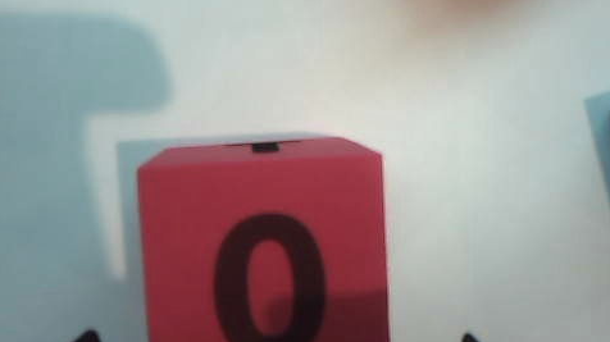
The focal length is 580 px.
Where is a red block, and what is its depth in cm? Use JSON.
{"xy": [265, 255], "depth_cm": 12.1}
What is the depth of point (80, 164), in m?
0.16
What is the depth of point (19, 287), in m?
0.16
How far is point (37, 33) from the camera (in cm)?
15.9
